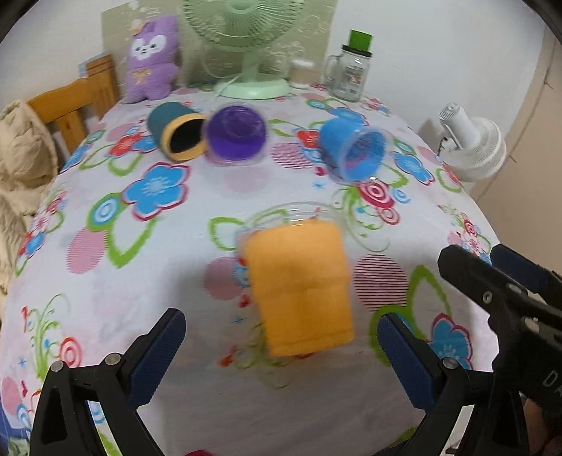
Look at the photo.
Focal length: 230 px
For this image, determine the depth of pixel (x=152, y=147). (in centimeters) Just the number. 28.4
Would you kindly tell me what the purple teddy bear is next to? The purple teddy bear is next to the green fan.
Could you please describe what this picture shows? A black gripper reaches over a table with a colourful flowered tablecloth, where several coloured cups lie near a green fan and a purple teddy bear.
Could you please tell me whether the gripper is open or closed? It is open.
